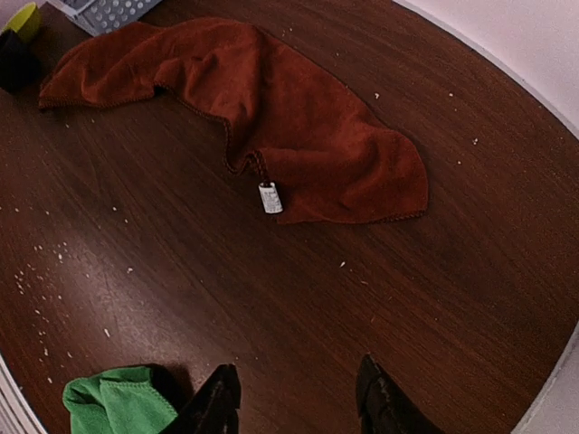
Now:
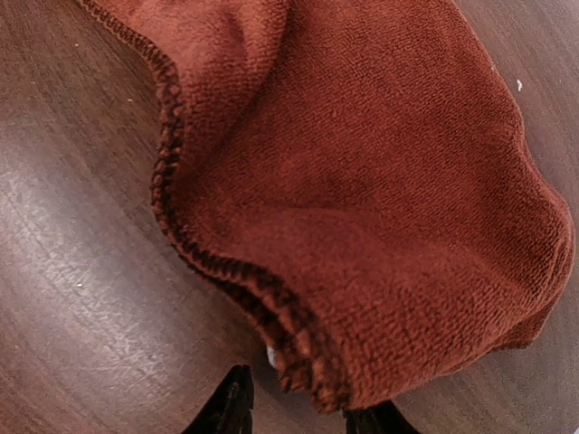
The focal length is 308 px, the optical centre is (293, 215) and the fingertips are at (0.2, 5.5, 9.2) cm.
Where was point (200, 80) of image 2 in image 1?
[237, 124]
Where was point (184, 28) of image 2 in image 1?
[228, 110]
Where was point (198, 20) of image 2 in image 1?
[232, 107]
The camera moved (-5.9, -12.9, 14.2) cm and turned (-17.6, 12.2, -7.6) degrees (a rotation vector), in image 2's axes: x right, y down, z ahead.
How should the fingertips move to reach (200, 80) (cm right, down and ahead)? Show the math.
Match in image 1: (237, 124)
Lens distortion: large, but it mostly cancels out here
With the camera's turn undone = (237, 124) rotated by (17.6, -12.2, 7.6) degrees = (172, -18)
Shift in y = -18 − 80 = -98 px
Pixels from centre = -18 − 215 = -233 px
Depth = (focal length × move down − pixels from centre × move ahead) ÷ shift = (308 × (-12.9) − (-233) × 14.2) ÷ (-98) = (-3973.2 − (-3308.6)) ÷ (-98) = -664.6 ÷ (-98) = 6.8 cm
Right of the camera ≈ -2.3 cm
Down from the camera ≈ -3.3 cm
Offset = (right, down, depth) − fingertips = (-2.3, -3.3, 6.8) − (0.2, 5.5, 9.2) = (-2.5, -8.8, -2.4) cm
Would the fingertips close on that exact spot? no
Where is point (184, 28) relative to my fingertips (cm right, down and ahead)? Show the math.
Match in image 1: (228, 110)
Lens distortion: too large to triangulate
Estimated depth ≈ 7.7 cm
Right of the camera ≈ -3.3 cm
Down from the camera ≈ -5.7 cm
Offset = (right, down, depth) − fingertips = (-3.3, -5.7, 7.7) − (0.2, 5.5, 9.2) = (-3.5, -11.2, -1.5) cm
Would the fingertips close on that exact spot? no
